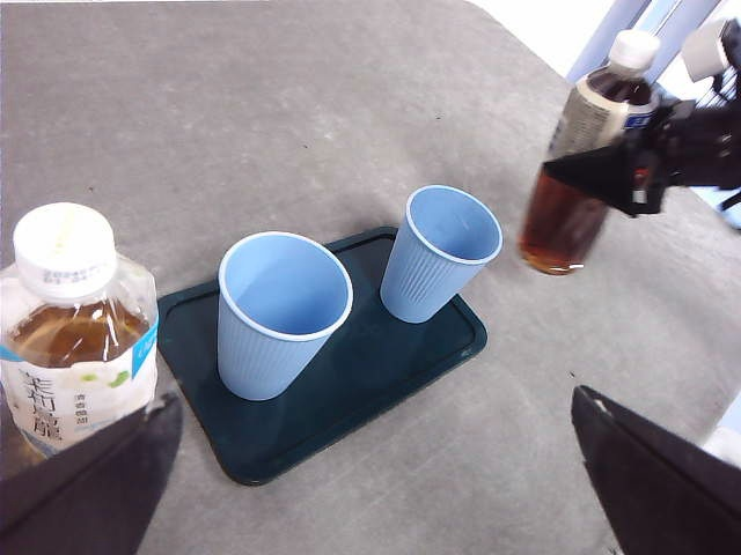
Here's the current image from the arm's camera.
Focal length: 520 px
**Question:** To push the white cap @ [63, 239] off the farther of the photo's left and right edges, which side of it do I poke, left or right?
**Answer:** left

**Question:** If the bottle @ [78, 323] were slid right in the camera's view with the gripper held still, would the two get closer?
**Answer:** yes

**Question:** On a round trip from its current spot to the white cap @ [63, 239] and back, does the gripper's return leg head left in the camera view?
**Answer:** no

